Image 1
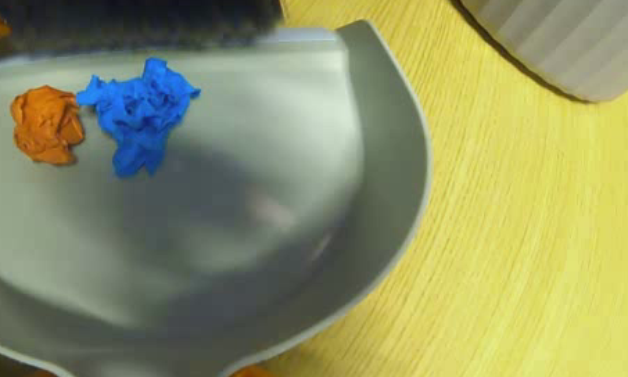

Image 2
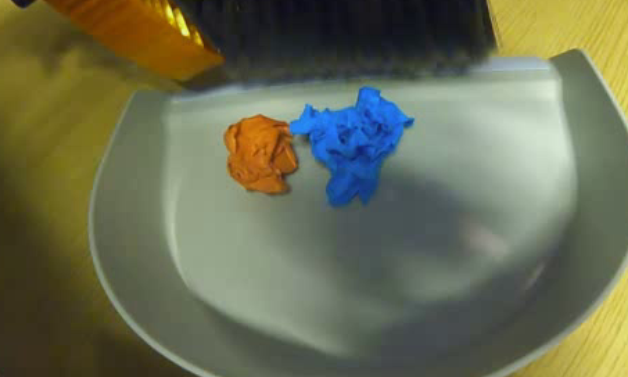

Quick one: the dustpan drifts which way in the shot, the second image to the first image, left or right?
left
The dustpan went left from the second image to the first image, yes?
yes
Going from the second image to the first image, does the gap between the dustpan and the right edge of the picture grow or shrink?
grow
